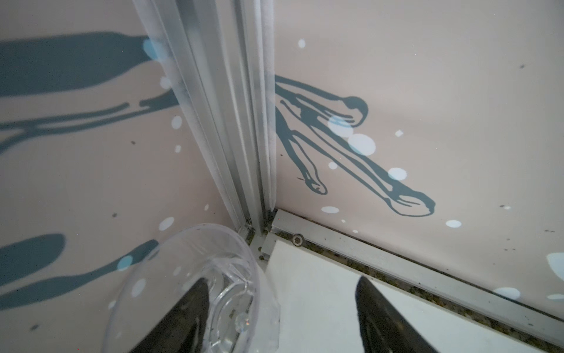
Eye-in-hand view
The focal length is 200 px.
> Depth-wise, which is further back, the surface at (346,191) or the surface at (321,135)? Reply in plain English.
the surface at (346,191)
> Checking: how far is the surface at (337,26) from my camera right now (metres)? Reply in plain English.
It's 0.095m away.
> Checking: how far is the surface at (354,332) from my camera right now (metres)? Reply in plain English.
About 0.166m.
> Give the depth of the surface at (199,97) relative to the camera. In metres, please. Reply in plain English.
Approximately 0.111m.
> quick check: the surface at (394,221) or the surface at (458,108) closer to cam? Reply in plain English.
That's the surface at (458,108).
